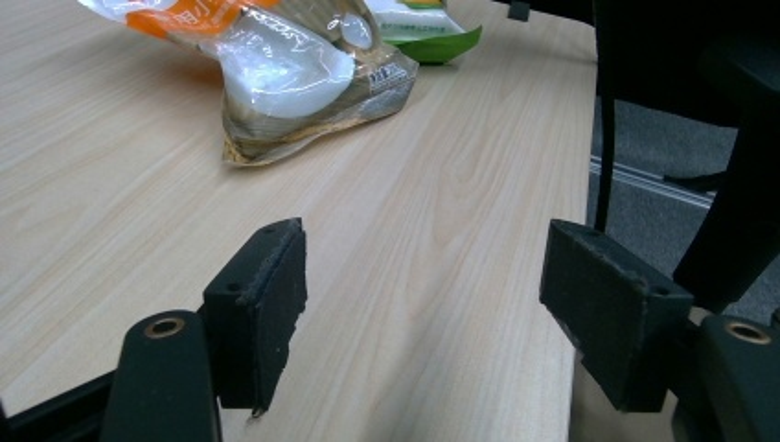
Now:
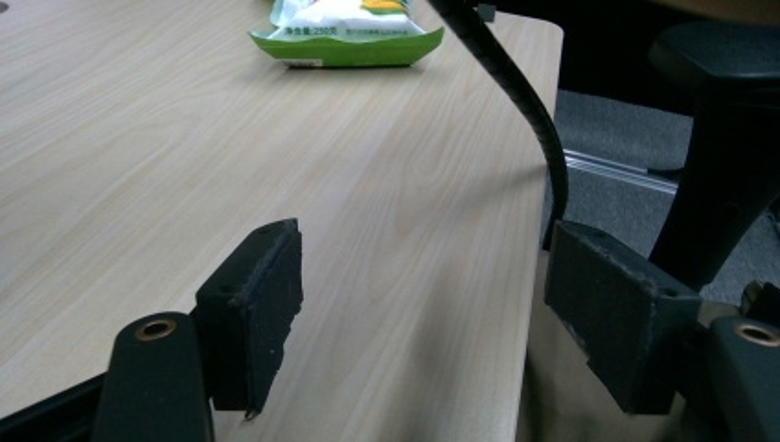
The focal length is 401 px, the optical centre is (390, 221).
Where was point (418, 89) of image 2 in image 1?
[452, 88]
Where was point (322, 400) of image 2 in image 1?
[361, 423]
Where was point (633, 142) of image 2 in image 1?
[649, 148]
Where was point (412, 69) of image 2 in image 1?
[447, 67]
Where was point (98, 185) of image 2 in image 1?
[123, 177]
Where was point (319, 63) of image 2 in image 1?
hidden
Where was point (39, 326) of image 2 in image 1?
[64, 328]
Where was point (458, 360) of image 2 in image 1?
[503, 385]
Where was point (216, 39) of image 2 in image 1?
hidden
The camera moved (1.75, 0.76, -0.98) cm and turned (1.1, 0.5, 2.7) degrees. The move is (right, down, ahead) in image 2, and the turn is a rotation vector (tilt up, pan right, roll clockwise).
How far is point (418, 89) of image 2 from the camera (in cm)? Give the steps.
Same point in image 1: (452, 88)
Lens distortion: small
Corrected for the turn = (452, 88) rotated by (-1.1, -0.5, -2.7) degrees = (442, 94)
Shift in x = 442 − 418 = 24 px
Pixels from centre = 442 − 390 = 52 px
Depth = (focal length × move right − pixels from centre × move ahead) ÷ shift = (401 × 1.75 − 52 × (-0.98)) ÷ 24 = (701.75 − (-50.96)) ÷ 24 = 752.71 ÷ 24 = 31.4 cm
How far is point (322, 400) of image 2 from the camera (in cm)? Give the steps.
Same point in image 1: (361, 423)
Lens distortion: small
Corrected for the turn = (361, 423) rotated by (-1.1, -0.5, -2.7) degrees = (367, 434)
Shift in x = 367 − 322 = 45 px
Pixels from centre = 367 − 390 = -23 px
Depth = (focal length × move right − pixels from centre × move ahead) ÷ shift = (401 × 1.75 − (-23) × (-0.98)) ÷ 45 = (701.75 − 22.54) ÷ 45 = 679.21 ÷ 45 = 15.1 cm
